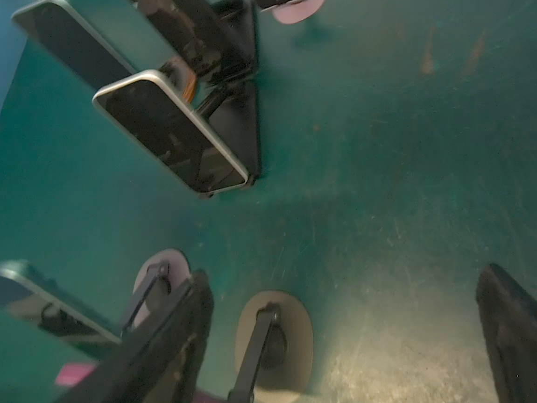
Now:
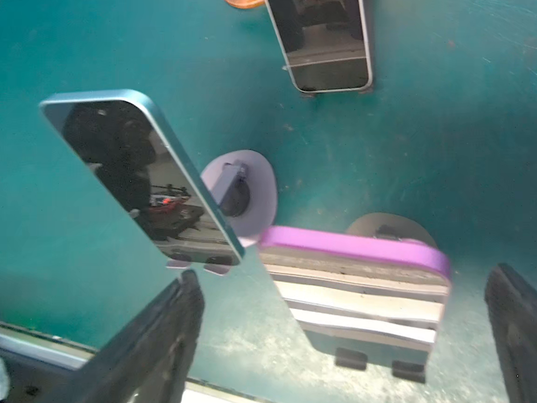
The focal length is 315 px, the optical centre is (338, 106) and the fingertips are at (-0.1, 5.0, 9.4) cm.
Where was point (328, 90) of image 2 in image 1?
[219, 189]
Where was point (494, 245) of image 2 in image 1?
[351, 307]
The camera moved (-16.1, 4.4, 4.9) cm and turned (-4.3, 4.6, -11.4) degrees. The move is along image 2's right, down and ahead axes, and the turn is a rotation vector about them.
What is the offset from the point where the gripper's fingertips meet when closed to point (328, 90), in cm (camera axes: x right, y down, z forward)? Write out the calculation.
In image 1: (219, 189)
Lens distortion: small
With the camera's turn undone = (219, 189) rotated by (4.3, -4.6, 11.4) degrees = (179, 139)
Shift in x = 179 - 328 = -149 px
Pixels from centre = 179 - 338 = -159 px
Depth = (focal length * move right - pixels from centre * move ahead) / shift = (315 * (-16.1) - (-159) * 4.9) / (-149) = (-5071.5 - (-779.1)) / (-149) = -4292.4 / (-149) = 28.8 cm
Right of the camera ~ -0.9 cm
Down from the camera ~ -1.3 cm
Offset = (right, down, depth) - fingertips = (-0.9, -1.3, 28.8) - (-0.1, 5.0, 9.4) = (-0.8, -6.3, 19.4) cm
Would the fingertips close on that exact spot? no
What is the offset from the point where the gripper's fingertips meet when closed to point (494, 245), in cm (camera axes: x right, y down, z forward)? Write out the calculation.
In image 1: (351, 307)
Lens distortion: small
With the camera's turn undone = (351, 307) rotated by (4.3, -4.6, 11.4) degrees = (290, 272)
Shift in x = 290 - 494 = -204 px
Pixels from centre = 290 - 338 = -48 px
Depth = (focal length * move right - pixels from centre * move ahead) / shift = (315 * (-16.1) - (-48) * 4.9) / (-204) = (-5071.5 - (-235.2)) / (-204) = -4836.3 / (-204) = 23.7 cm
Right of the camera ~ 11.8 cm
Down from the camera ~ 9.8 cm
Offset = (right, down, depth) - fingertips = (11.8, 9.8, 23.7) - (-0.1, 5.0, 9.4) = (11.9, 4.8, 14.3) cm
Would the fingertips close on that exact spot? no
